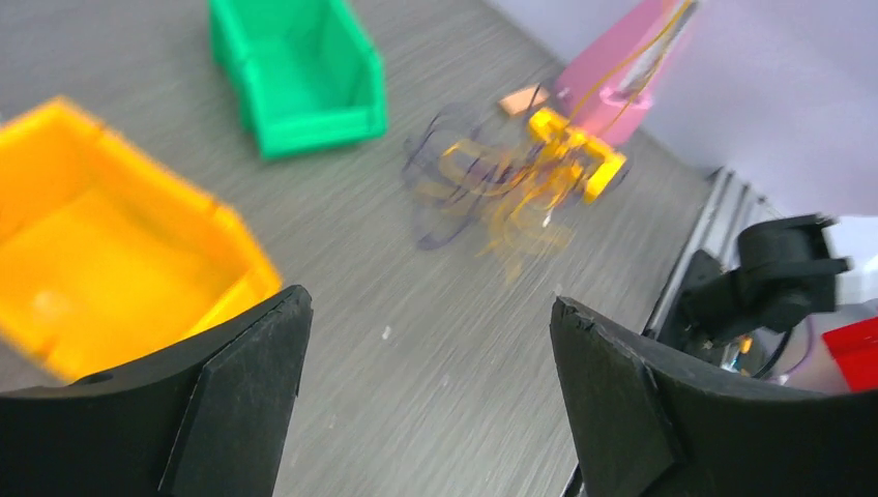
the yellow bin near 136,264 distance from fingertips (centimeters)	28.3
